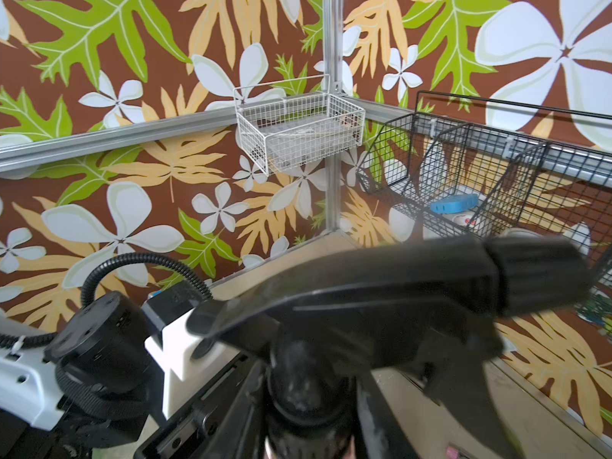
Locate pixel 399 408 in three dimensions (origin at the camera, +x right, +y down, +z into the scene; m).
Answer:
(0.171, 0.303, 0.467)

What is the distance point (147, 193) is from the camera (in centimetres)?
58.6

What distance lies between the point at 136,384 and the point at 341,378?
22.6 centimetres

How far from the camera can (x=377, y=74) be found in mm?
578

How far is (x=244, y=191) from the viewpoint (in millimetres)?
715

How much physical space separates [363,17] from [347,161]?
32.5cm

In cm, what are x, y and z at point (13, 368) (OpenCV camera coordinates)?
(-24.0, 10.6, 21.2)

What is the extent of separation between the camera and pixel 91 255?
1.909 ft

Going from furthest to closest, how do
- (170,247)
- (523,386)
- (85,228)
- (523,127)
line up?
(170,247), (85,228), (523,386), (523,127)

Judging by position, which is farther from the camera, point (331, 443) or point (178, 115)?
point (178, 115)

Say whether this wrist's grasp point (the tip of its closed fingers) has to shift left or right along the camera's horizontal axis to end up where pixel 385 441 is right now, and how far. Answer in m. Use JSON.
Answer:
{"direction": "right", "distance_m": 0.018}

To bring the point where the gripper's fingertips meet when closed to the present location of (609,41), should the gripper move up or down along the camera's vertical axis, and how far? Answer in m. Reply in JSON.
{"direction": "up", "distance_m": 0.248}

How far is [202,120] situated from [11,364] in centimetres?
47.8

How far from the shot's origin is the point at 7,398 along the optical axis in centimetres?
21.8

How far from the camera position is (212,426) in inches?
7.05

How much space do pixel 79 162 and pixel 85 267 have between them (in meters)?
0.230

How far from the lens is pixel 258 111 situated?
23.91 inches

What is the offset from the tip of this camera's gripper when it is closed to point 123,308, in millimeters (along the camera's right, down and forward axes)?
(-146, 8, 110)

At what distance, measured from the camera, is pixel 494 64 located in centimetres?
38.6

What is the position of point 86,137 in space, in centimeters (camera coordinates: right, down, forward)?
(-39.9, -15.7, 46.9)

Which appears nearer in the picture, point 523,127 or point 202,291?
point 202,291

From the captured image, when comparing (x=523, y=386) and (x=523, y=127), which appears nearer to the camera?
(x=523, y=127)

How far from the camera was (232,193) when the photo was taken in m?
0.698

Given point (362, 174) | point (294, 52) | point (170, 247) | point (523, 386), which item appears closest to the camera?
point (523, 386)

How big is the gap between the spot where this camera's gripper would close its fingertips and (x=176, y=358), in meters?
0.090

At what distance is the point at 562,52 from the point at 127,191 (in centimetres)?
76.3

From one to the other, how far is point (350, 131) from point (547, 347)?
21.47 inches
